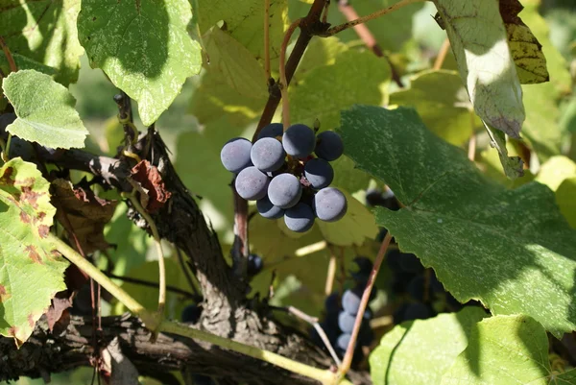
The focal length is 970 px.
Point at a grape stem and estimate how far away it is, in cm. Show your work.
Location: (362, 306)
Opposite edges: (341, 377), (389, 231)
Apparent size = √((389 - 341)² + (377 - 231)²) = 154 px
Physical size ≈ 8.4 cm
Distance = focal length × physical size / apparent size = 970 × 8.4 / 154 = 52.9 cm
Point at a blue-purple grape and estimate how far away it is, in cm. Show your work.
Location: (267, 155)
Opposite edges: (252, 149), (283, 159)
Apparent size = √((283 - 252)² + (159 - 149)²) = 33 px
Physical size ≈ 1.6 cm
Distance = focal length × physical size / apparent size = 970 × 1.6 / 33 = 47.0 cm
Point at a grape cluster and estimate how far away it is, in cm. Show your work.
Location: (288, 174)
Opposite edges: (226, 143), (347, 204)
Apparent size = √((347 - 226)² + (204 - 143)²) = 136 px
Physical size ≈ 6.6 cm
Distance = focal length × physical size / apparent size = 970 × 6.6 / 136 = 47.1 cm
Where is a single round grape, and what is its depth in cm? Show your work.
Location: (252, 183)
Opposite edges: (244, 169), (259, 198)
Apparent size = √((259 - 244)² + (198 - 169)²) = 33 px
Physical size ≈ 1.6 cm
Distance = focal length × physical size / apparent size = 970 × 1.6 / 33 = 47.0 cm
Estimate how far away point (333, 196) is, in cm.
46.3
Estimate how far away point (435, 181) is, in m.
0.542
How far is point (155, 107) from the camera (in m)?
0.432
